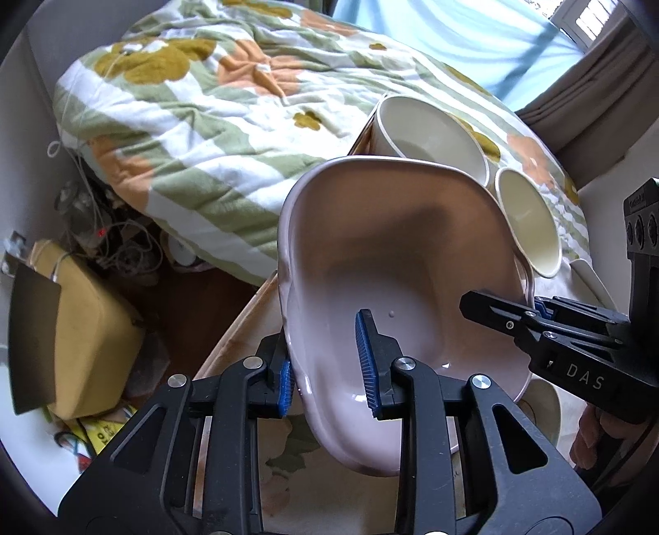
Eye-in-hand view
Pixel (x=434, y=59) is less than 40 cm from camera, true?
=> no
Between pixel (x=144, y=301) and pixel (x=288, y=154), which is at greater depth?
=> pixel (x=144, y=301)
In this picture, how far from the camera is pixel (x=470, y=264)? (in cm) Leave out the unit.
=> 15
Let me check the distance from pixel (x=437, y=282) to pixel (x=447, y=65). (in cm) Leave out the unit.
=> 104
